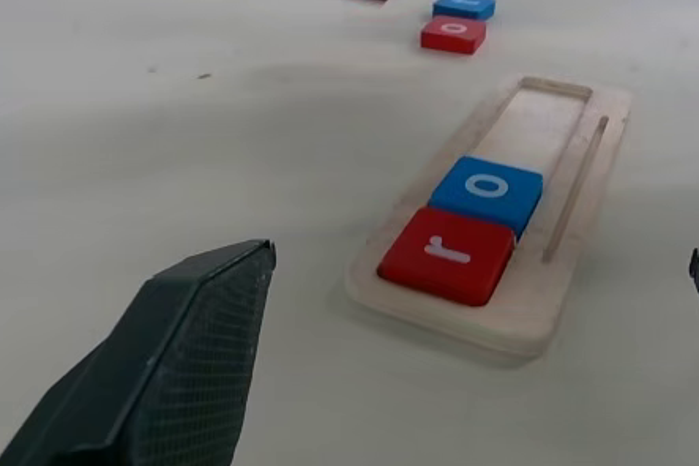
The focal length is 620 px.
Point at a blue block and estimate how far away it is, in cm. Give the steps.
Location: (463, 3)
Opposite edges: (434, 2), (495, 9)
Apparent size = √((495 − 434)² + (9 − 2)²) = 61 px
True size ≈ 3.7 cm
Depth = focal length × true size ÷ apparent size = 620 × 3.7 ÷ 61 = 37.6 cm
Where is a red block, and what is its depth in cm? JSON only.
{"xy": [453, 33], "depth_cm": 34.5}
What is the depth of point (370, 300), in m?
0.183
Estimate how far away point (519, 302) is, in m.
0.182
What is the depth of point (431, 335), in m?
0.176
